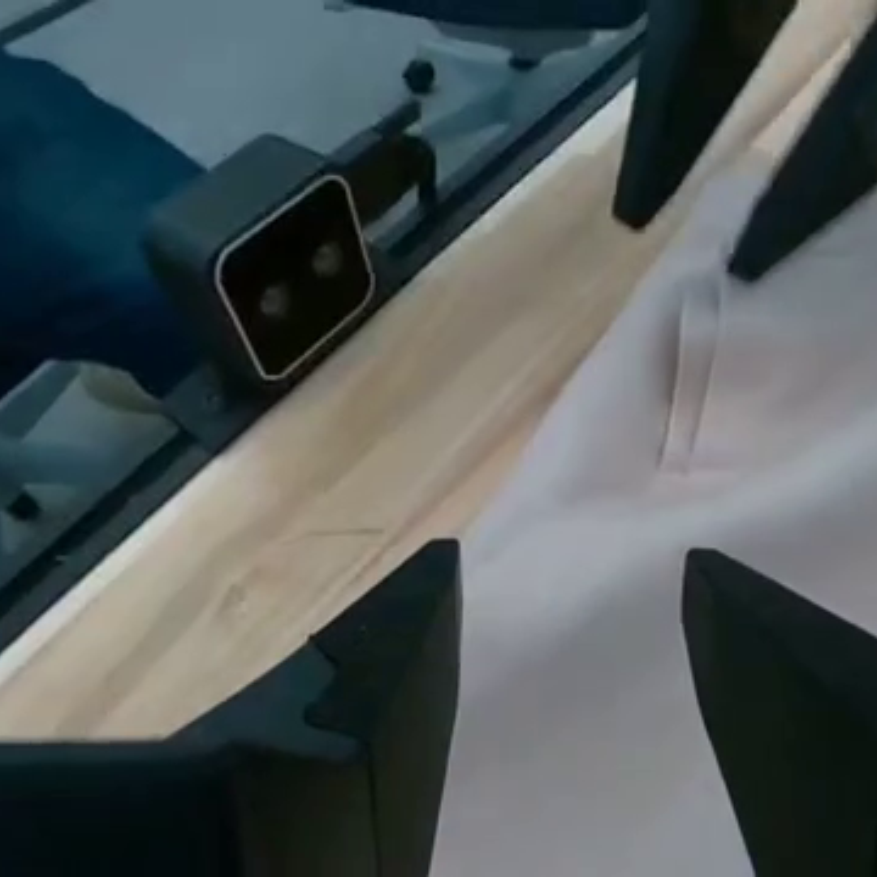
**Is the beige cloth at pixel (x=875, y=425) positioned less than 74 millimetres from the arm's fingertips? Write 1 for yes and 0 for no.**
0

